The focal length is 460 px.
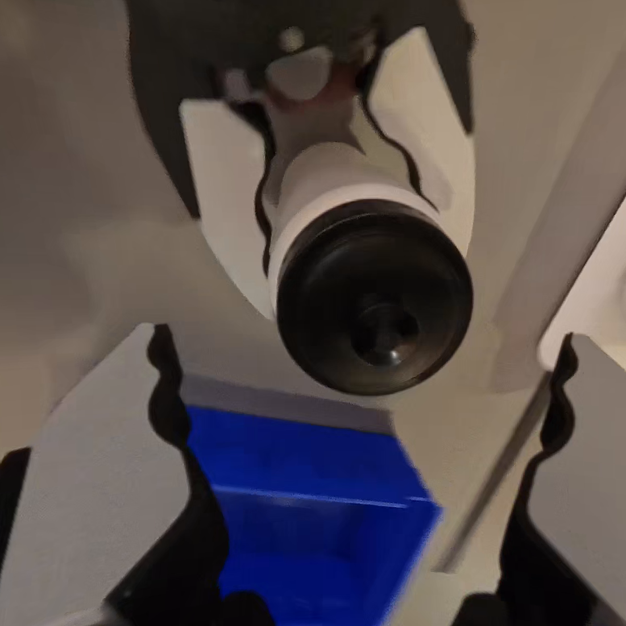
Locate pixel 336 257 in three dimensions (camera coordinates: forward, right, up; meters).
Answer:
(0.138, 0.009, 0.015)

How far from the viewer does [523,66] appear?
31.0 centimetres

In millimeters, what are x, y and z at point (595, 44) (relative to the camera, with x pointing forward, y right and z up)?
(306, 192, 178)

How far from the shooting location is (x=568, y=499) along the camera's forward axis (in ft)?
0.217

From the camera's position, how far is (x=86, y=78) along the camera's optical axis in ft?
1.000

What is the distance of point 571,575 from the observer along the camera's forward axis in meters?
0.055

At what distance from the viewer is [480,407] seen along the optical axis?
1.409 ft

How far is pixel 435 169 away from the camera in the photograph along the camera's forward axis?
0.584 ft

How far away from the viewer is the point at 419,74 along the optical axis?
0.163 meters

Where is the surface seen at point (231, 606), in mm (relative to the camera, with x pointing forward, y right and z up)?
(58, -10, -39)

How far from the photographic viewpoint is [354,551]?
1.572 ft

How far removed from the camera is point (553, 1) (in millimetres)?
296
